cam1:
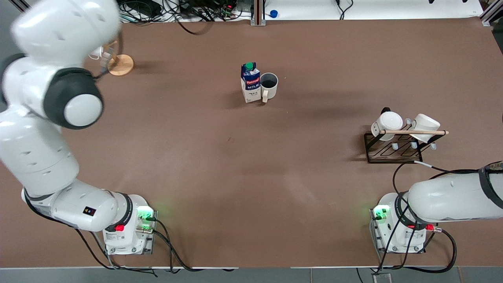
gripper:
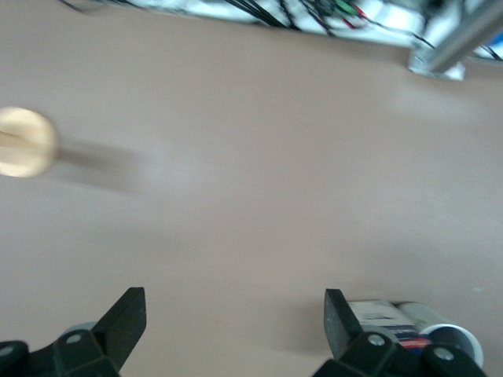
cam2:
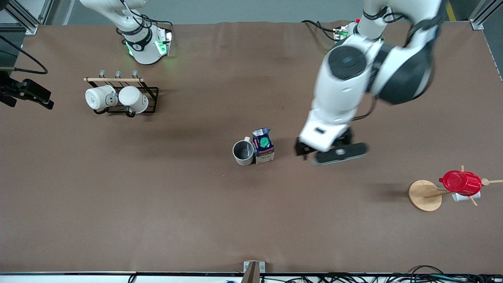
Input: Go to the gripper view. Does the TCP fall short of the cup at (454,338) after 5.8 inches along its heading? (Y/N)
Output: Y.
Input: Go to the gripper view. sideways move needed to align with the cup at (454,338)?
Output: Right: 11.0 inches.
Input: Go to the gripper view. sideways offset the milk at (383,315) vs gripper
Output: Right: 7.7 inches.
